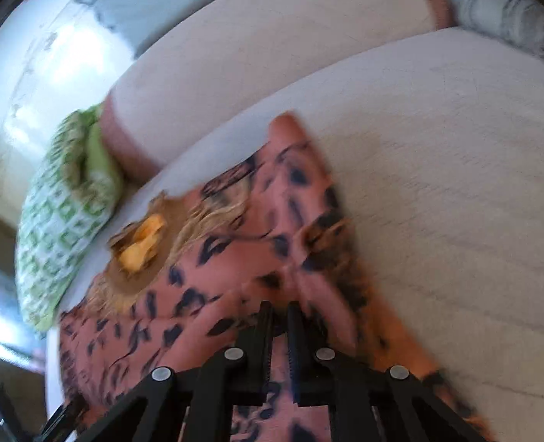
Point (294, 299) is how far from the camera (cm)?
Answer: Point (294, 299) sits about 11.8 cm away.
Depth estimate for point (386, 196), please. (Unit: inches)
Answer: The depth is 5.8 in.
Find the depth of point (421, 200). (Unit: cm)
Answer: I'd estimate 13.2 cm.
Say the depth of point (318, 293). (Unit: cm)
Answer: Its depth is about 10.1 cm.
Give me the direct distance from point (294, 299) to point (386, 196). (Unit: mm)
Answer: I get 92 mm.
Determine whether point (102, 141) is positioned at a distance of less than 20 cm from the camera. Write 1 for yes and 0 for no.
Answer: 0
